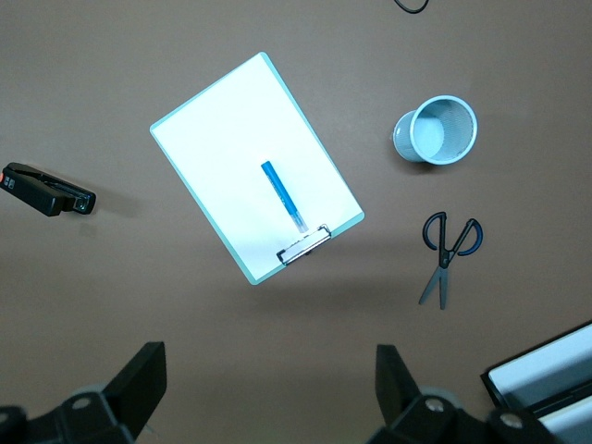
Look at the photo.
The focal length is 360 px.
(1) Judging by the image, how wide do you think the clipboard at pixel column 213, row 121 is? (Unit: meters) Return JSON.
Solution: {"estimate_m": 0.223}
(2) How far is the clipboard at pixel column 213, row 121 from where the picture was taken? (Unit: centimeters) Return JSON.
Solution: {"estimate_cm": 56.9}
